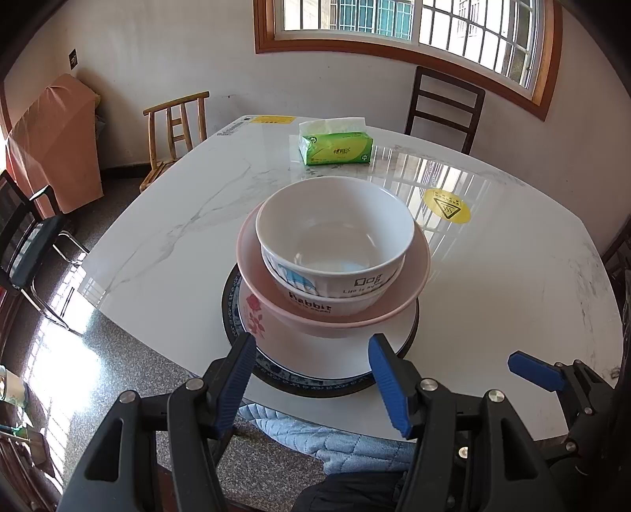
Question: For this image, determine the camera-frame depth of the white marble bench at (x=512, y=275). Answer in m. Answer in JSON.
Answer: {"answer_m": 0.288}

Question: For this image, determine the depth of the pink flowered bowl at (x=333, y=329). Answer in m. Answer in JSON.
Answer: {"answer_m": 0.156}

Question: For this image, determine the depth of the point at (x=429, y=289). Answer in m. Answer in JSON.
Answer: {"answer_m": 0.275}

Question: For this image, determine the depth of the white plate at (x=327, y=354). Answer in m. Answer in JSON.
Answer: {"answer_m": 0.200}

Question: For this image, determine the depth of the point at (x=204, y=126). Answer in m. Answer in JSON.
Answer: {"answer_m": 1.018}

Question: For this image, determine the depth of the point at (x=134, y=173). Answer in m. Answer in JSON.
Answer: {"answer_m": 1.585}

